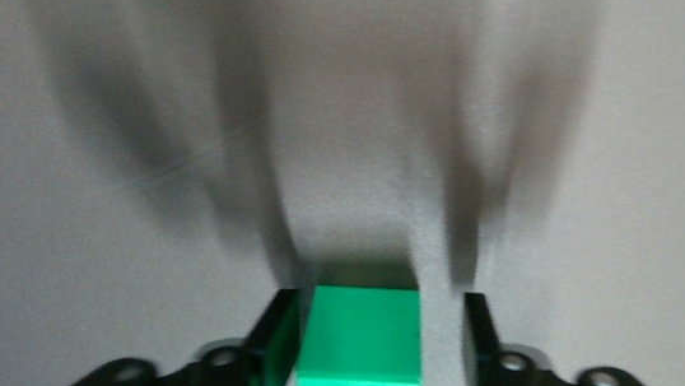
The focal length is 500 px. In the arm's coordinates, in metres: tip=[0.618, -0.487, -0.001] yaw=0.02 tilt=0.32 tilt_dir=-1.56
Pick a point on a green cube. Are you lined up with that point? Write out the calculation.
Green cube: at (362, 363)
Where the gripper would land: (380, 338)
Error right in the picture ≈ -0.003 m
Error up in the picture ≈ 0.016 m (as if seen from straight overhead; perspective puts the point's pixel below the landing spot)
Picture right, in the arm's axes = (cos(yaw), sin(yaw)) = (cos(0.02), sin(0.02)) = (1.000, 0.020)
Picture up, in the arm's axes = (-sin(yaw), cos(yaw)) = (-0.020, 1.000)
Move = error right × picture right + error up × picture up = -0.003 × (1.000, 0.020) + 0.016 × (-0.020, 1.000) = (-0.003, 0.016) m
New position = tip + move = (0.618, -0.487) + (-0.003, 0.016) = (0.615, -0.471) m
Distance to move = √((-0.003)² + 0.016²) = 0.016 m
Lined up (within 0.02 m)? 0.016 < 0.02, so yes
